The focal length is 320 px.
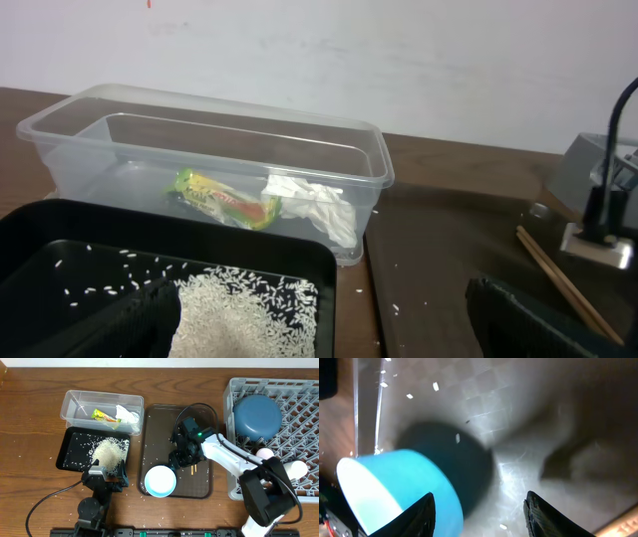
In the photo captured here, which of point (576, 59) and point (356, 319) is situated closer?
point (356, 319)

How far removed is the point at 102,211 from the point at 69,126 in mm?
100

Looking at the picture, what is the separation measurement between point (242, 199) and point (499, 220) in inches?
13.89

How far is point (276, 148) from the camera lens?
0.40 meters

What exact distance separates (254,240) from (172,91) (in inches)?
15.94

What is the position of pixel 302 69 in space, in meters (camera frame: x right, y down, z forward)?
(-0.033, -0.193, 0.563)

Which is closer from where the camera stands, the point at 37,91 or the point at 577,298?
the point at 577,298

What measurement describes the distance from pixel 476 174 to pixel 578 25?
0.32 metres

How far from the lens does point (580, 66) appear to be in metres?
0.59

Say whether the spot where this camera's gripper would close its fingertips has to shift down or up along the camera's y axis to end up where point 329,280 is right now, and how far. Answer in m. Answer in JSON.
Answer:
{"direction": "down", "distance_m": 0.055}

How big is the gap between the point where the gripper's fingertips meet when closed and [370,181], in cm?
18.8

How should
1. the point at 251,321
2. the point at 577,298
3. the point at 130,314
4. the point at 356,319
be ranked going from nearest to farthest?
the point at 130,314
the point at 251,321
the point at 356,319
the point at 577,298

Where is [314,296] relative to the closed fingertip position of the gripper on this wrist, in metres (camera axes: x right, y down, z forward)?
(-0.005, 0.070, 0.194)

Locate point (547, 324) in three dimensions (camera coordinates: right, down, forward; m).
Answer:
(0.045, 0.029, 0.063)

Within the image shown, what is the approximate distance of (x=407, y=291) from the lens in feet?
1.02

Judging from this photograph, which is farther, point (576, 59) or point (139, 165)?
point (576, 59)

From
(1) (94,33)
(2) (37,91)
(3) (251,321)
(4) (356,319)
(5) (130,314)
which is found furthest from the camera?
(2) (37,91)

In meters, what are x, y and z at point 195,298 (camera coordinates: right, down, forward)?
(-0.105, 0.099, 0.266)

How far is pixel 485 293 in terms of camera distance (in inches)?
3.21

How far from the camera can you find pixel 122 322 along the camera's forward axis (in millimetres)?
72

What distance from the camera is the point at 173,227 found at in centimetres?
28.7

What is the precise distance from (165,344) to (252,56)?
528 mm

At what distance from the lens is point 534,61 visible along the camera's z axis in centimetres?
58.3

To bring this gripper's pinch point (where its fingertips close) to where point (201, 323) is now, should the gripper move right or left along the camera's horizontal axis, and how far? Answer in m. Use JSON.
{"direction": "left", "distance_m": 0.091}

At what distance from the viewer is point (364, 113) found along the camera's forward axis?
2.014 feet

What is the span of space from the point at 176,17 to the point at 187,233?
0.39 meters

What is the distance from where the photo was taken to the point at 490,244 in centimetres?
39.5
